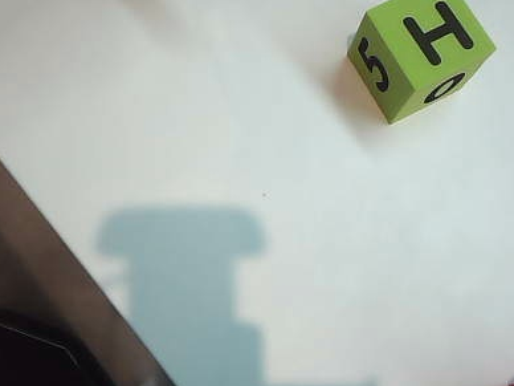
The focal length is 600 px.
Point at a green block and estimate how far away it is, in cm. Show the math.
Position in the image: (417, 47)
Edge pixels: (390, 0), (448, 94)
Span in pixels = sqrt((448 - 390)**2 + (94 - 0)**2) = 110 px
Actual span ~ 6.3 cm
Distance from the camera = focal length * actual span / span in pixels = 600 * 6.3 / 110 = 34.4 cm
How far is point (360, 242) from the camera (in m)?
0.341
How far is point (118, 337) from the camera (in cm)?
105.1
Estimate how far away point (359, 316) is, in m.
0.331
